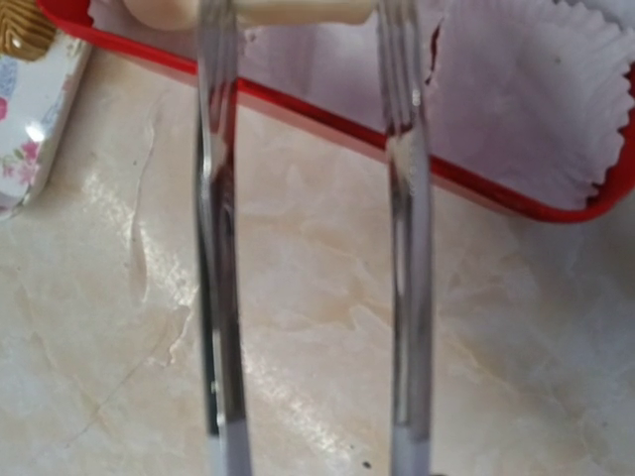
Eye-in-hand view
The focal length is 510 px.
What distance separates the red box at (298, 111) from the camera? A rough figure will do. Write numbers in words.

thirteen centimetres

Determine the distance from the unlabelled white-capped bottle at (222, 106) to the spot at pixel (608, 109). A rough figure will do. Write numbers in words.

can't see any unlabelled white-capped bottle

